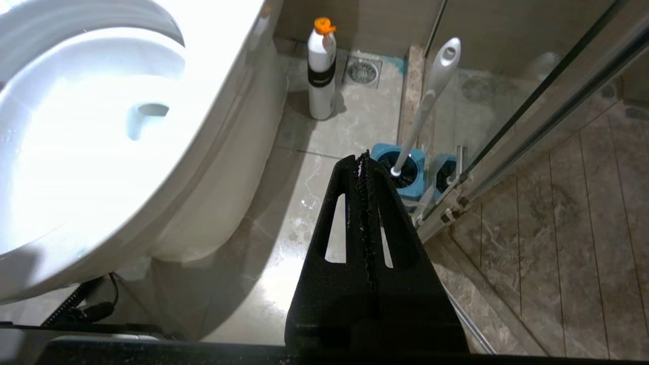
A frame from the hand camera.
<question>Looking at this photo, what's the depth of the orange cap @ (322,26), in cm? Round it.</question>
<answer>Close to 60cm.</answer>
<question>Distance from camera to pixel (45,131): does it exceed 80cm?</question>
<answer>No</answer>
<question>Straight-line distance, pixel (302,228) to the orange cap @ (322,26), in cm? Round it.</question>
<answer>They're about 42cm apart.</answer>
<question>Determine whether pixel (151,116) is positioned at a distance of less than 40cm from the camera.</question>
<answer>No</answer>
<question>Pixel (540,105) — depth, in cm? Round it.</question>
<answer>Depth: 26cm.</answer>
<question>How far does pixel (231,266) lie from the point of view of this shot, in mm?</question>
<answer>704mm, roughly.</answer>
